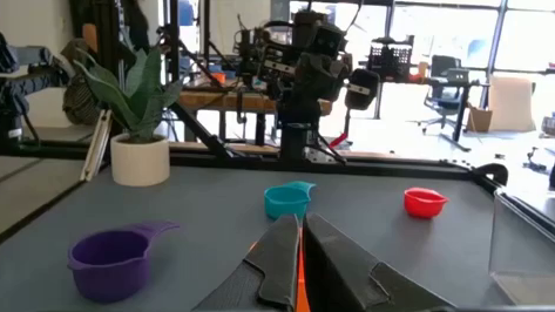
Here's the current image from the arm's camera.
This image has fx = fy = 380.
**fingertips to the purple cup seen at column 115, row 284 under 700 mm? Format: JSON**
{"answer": true}

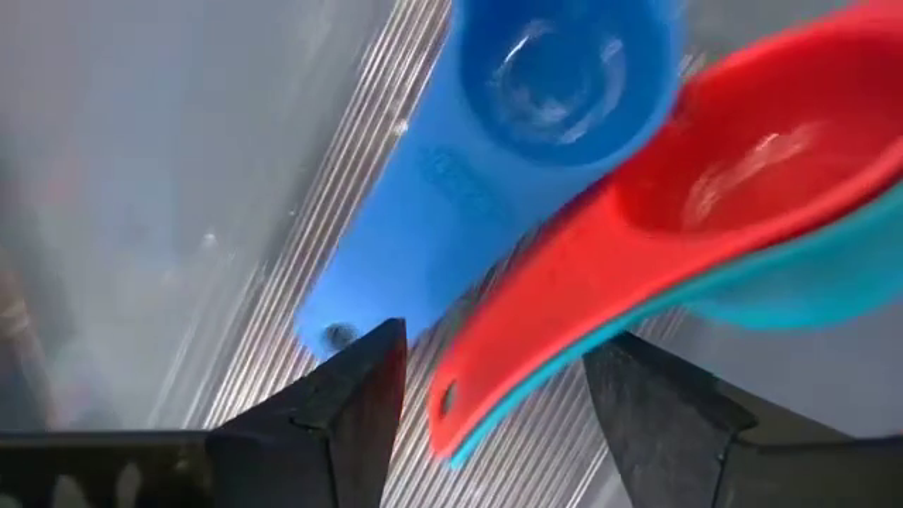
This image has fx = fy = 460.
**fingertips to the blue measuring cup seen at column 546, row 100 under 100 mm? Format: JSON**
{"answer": true}

